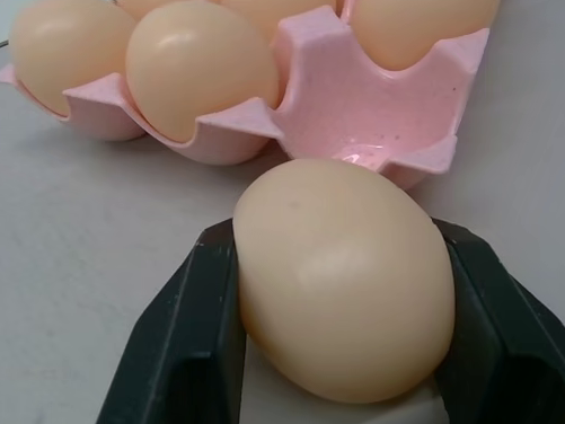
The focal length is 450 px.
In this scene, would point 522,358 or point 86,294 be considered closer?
point 522,358

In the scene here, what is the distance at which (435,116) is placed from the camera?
115mm

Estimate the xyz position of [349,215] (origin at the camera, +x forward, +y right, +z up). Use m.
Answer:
(0.075, 0.011, -0.001)

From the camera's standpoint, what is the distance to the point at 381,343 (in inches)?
2.75

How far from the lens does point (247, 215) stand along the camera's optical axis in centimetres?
8.3

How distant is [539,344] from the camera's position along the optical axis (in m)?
0.06

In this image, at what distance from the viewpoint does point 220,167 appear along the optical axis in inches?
5.45

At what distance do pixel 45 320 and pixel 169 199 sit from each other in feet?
0.15

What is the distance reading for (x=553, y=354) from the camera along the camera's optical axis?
0.06 meters

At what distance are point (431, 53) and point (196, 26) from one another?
0.06m

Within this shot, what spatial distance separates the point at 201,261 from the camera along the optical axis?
7.7 centimetres

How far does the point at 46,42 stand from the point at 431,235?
4.49 inches

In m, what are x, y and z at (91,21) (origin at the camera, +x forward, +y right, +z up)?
(0.126, -0.054, 0.054)

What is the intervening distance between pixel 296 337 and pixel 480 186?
7.9 cm

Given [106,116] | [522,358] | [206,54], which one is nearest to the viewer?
[522,358]

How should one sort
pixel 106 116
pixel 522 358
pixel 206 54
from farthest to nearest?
pixel 106 116
pixel 206 54
pixel 522 358

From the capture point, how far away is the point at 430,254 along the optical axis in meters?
0.07

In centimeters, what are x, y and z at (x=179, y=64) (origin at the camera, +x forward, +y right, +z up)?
(10.5, -2.4, 3.5)

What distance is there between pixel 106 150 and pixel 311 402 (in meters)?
0.11

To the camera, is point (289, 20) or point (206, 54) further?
point (289, 20)

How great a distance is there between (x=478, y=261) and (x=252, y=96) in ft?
0.22

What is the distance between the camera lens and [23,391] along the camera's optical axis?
0.09 metres

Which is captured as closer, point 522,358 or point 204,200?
point 522,358
